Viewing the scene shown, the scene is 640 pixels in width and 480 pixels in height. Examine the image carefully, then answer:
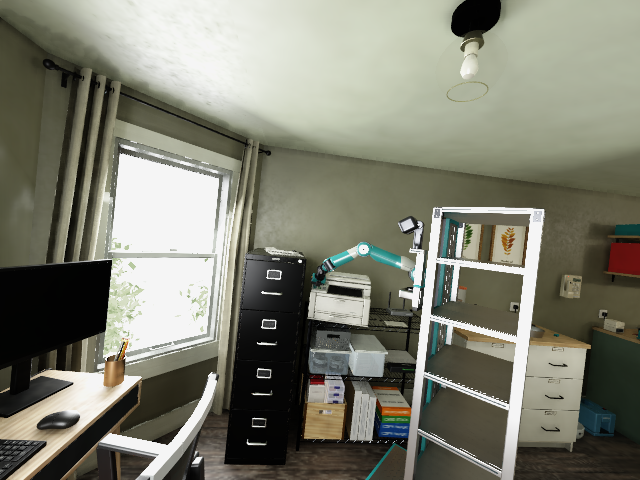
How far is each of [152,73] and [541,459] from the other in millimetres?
3559

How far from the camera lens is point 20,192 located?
4.026ft

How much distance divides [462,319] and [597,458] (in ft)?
7.168

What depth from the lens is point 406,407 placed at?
1984 mm

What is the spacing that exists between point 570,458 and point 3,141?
12.875ft

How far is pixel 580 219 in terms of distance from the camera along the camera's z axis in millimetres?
2693

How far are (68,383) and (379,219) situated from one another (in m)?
2.212

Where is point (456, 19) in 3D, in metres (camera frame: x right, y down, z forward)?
(0.418, -0.675, 0.833)

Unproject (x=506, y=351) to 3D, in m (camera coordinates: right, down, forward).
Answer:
(1.388, 0.830, 2.027)

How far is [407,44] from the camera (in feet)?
3.270

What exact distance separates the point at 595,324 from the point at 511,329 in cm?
260.6

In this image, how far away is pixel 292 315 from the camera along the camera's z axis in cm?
171.3

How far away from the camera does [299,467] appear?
1.729m

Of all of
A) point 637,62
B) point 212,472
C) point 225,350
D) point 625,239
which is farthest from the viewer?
point 625,239

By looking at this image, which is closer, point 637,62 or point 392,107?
point 637,62

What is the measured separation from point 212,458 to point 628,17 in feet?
9.006

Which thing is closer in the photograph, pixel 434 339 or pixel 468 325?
pixel 468 325

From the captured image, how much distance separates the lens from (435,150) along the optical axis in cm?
204.7

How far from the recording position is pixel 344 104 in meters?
1.490

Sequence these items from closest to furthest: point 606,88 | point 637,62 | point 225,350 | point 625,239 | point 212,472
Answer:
point 637,62
point 606,88
point 212,472
point 225,350
point 625,239

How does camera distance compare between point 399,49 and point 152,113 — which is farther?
point 152,113

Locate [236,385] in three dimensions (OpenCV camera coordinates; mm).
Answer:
(-517, 901, 1687)

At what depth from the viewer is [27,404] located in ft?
3.171
